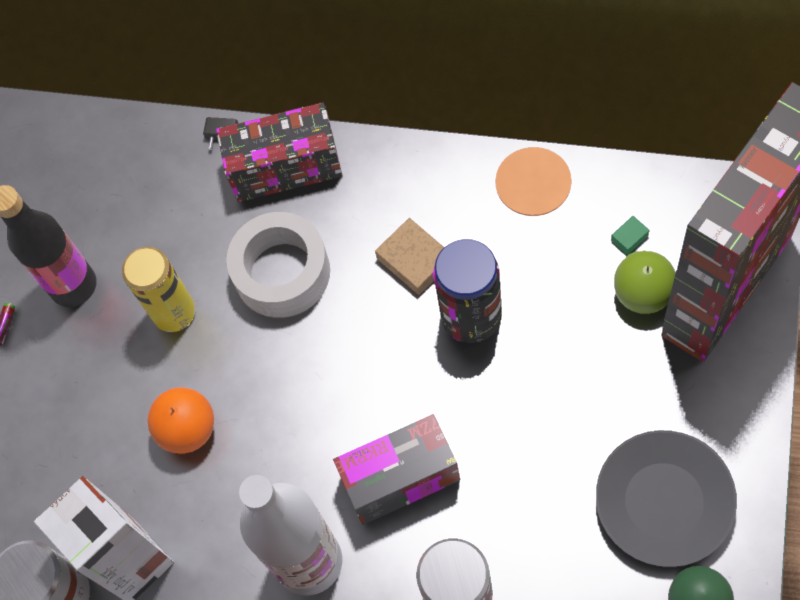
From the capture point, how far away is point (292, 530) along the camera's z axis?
49.91 inches

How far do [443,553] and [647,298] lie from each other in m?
0.374

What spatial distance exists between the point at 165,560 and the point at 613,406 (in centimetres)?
52.3

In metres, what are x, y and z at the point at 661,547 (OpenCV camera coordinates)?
(0.279, 0.264, 1.434)

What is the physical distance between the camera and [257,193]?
1643mm

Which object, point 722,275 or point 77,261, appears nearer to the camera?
point 722,275

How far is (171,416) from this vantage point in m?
1.480

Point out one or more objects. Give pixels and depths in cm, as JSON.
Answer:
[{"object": "jar", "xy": [468, 290], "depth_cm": 142.5}, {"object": "box", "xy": [279, 152], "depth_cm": 158.9}]

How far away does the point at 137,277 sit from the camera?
58.10 inches

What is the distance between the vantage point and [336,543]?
1.435 m

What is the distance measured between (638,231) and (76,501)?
702 millimetres

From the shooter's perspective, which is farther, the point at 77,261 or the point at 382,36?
the point at 382,36

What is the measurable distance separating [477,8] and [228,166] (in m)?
0.364

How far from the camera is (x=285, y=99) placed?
1941mm

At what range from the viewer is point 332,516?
1.490 m

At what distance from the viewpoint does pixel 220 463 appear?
1.526m

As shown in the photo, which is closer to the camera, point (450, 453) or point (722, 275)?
point (722, 275)

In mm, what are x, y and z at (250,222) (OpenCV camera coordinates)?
(-176, -91, 1586)
